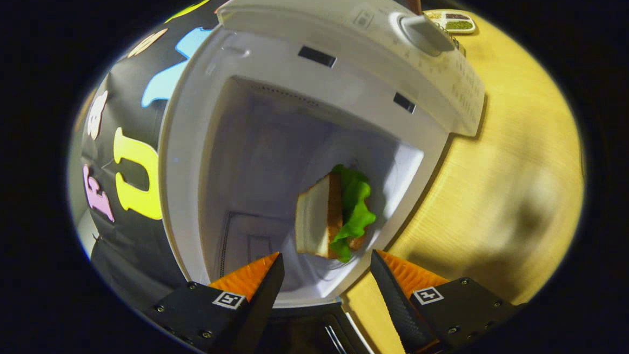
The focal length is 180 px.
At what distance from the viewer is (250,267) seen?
111 mm

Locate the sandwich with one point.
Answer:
[332, 214]

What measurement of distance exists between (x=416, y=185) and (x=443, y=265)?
4.31 inches

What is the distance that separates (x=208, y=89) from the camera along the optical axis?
68 mm

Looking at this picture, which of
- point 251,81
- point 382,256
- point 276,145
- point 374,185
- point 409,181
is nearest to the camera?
point 251,81

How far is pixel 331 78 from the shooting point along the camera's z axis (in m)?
0.08

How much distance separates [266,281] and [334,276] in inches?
6.85

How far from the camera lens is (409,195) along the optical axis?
0.16 m

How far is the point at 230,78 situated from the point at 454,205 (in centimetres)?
22.5

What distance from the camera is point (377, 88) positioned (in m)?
0.09

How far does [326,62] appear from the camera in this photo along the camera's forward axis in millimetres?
77

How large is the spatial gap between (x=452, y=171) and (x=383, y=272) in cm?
14.2

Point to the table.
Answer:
(513, 163)

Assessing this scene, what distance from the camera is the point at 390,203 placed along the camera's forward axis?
17.3 centimetres

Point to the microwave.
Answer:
[313, 147]

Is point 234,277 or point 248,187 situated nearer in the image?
point 234,277

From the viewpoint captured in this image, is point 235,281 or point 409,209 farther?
point 409,209

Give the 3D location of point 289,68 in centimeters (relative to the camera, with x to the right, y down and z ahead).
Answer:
(-1.4, -6.6, 7.5)

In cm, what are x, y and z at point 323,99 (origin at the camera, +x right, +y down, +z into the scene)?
(0.5, -5.1, 9.1)

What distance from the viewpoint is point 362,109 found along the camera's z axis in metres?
0.10
